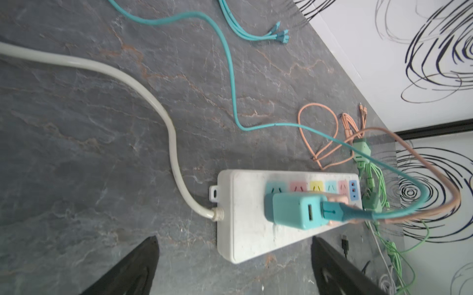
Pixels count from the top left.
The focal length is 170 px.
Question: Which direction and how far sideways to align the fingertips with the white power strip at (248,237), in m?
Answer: right: 0.013 m

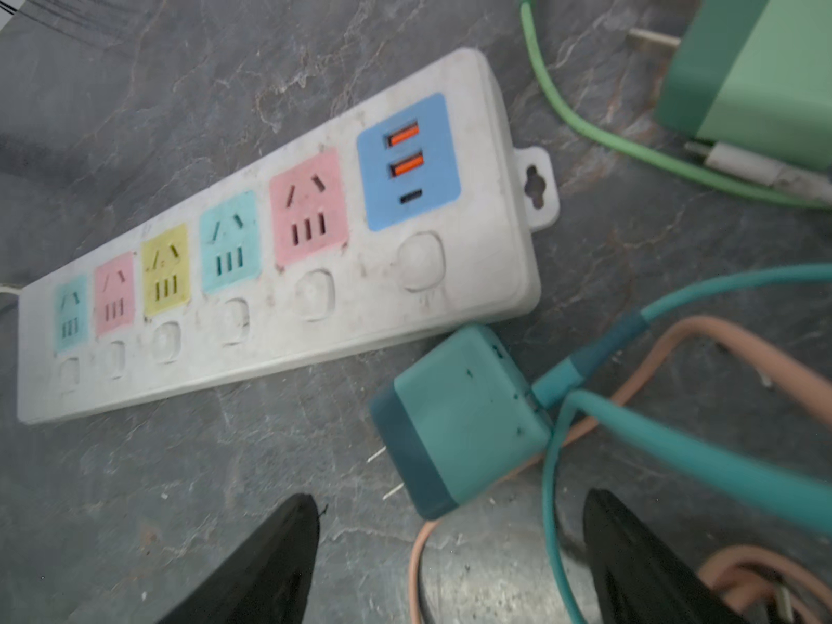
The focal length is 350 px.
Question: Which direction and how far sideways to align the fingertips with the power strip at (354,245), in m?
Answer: left: 0.033 m

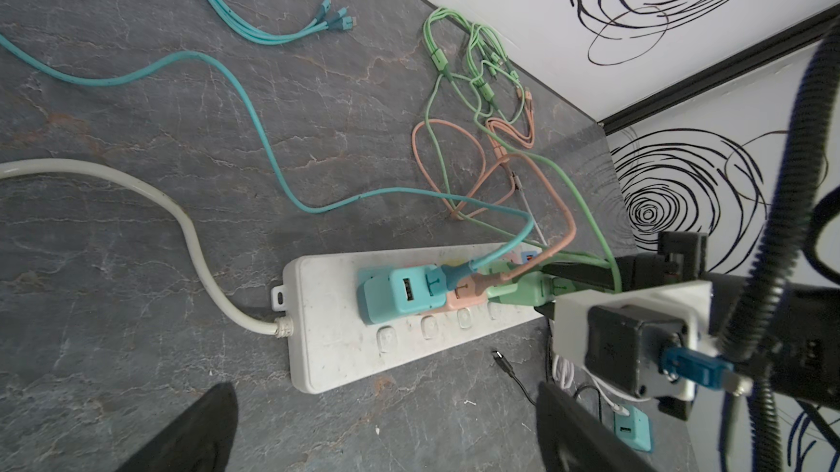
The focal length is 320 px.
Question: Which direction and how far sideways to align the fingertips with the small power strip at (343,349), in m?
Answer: left: 0.028 m

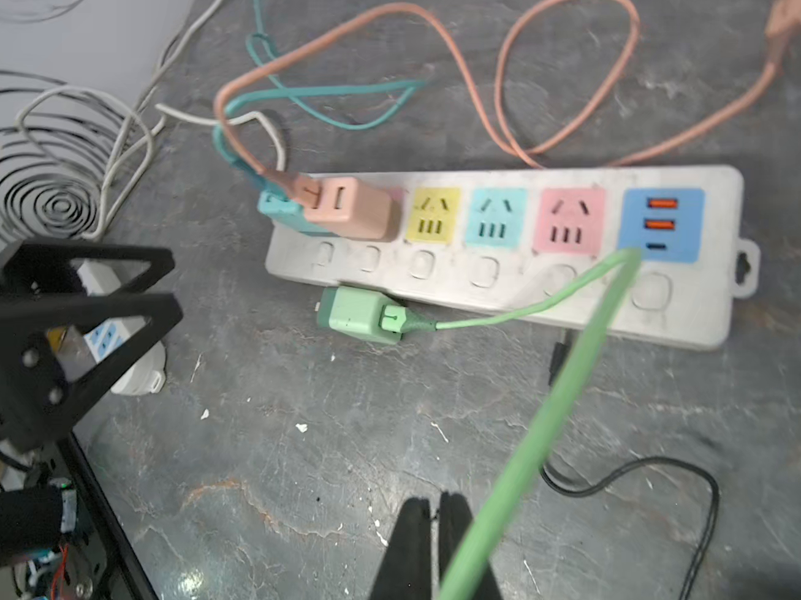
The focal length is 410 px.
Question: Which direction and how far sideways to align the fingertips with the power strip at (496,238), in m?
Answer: right: 0.034 m

